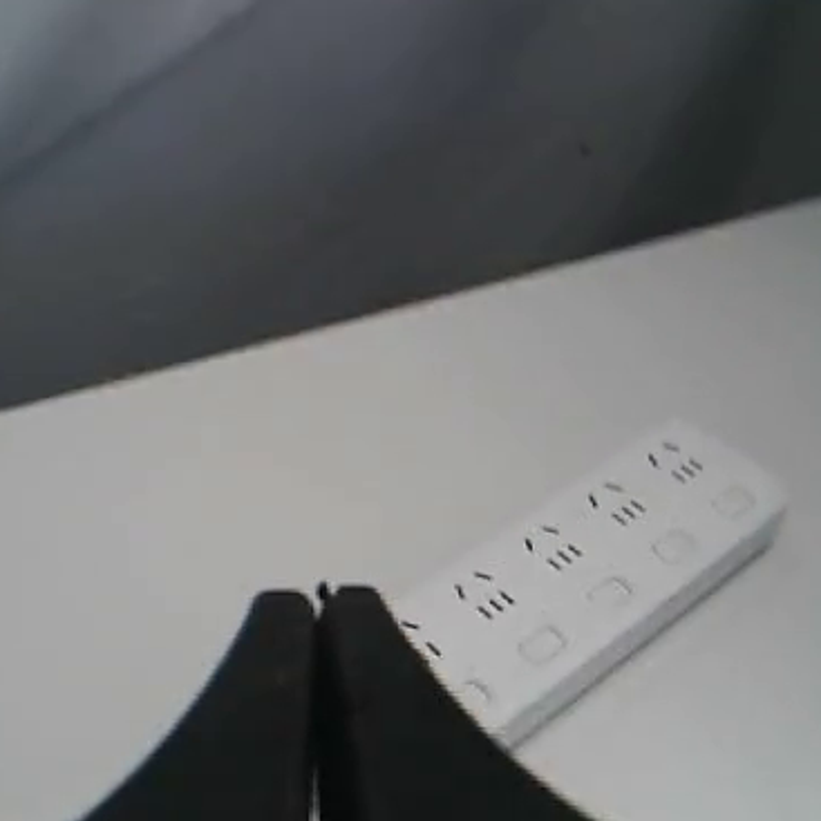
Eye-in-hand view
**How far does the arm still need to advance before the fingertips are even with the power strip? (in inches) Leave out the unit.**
13

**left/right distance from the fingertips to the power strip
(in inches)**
right: 5

